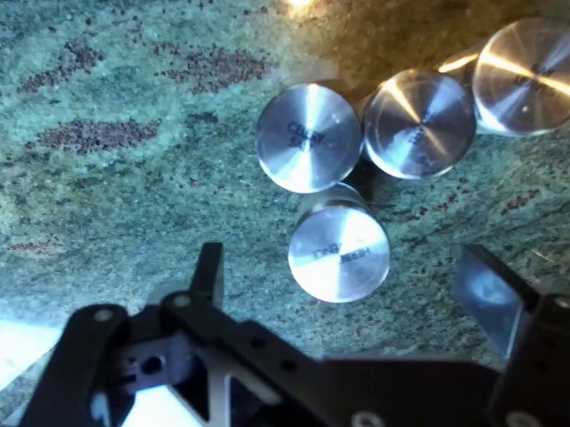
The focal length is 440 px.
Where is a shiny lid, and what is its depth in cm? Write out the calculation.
Location: (310, 126)
Opposite edges: (262, 167), (353, 111)
Apparent size = sqrt((353 - 262)^2 + (167 - 111)^2) = 107 px
Actual size ≈ 4.5 cm
Depth = focal length * actual size / apparent size = 440 * 4.5 / 107 = 18.5 cm
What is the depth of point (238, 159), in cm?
28.5
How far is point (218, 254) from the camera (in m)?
0.146
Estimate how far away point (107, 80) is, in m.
0.283
